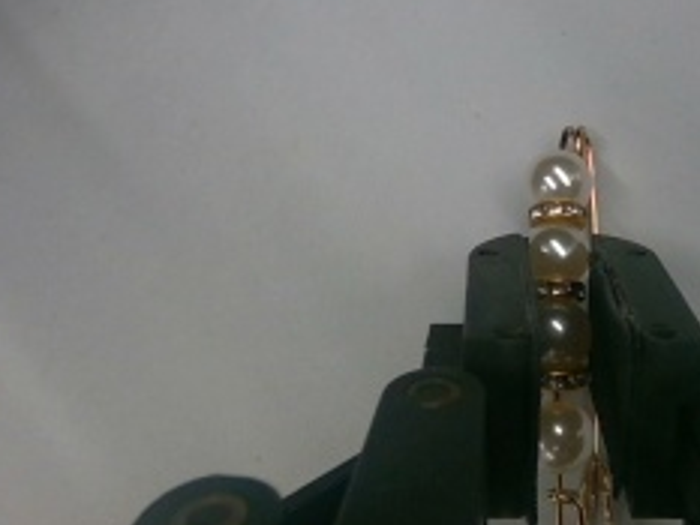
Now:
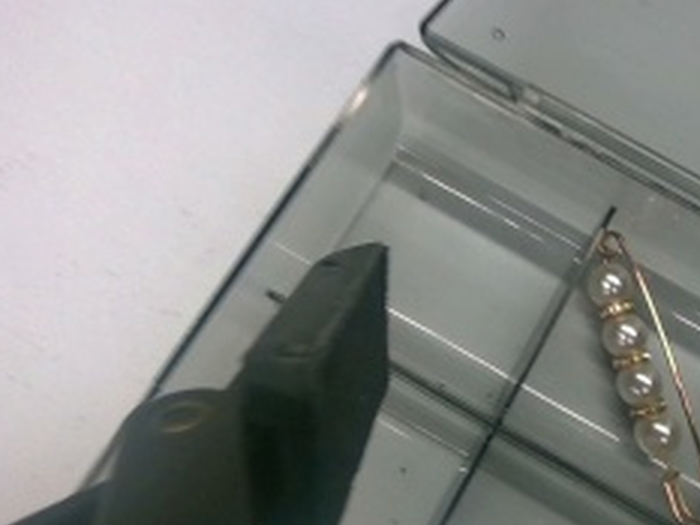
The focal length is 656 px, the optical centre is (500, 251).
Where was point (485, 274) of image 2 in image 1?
out of view
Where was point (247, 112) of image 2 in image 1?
out of view
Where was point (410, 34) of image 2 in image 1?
out of view
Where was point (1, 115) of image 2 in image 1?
out of view
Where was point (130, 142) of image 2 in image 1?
out of view
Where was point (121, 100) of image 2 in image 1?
out of view
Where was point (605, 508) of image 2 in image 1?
out of view
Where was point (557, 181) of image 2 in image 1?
out of view
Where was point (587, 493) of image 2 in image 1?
out of view
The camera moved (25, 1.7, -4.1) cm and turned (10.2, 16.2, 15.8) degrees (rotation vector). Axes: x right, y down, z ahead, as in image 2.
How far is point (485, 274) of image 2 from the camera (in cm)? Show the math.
Same point in image 1: out of view, so can't triangulate
Estimated depth ≈ 17.5 cm
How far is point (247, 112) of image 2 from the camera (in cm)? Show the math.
Same point in image 1: out of view, so can't triangulate
Estimated depth ≈ 18.4 cm
